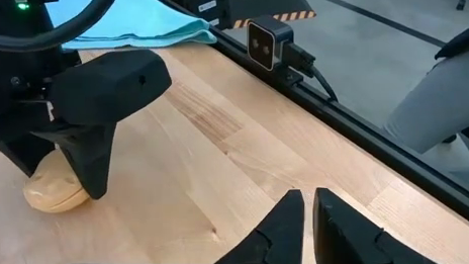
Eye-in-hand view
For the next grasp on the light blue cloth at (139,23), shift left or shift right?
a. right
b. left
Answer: b. left
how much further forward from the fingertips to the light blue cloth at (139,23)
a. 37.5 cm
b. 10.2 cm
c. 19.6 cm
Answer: a. 37.5 cm
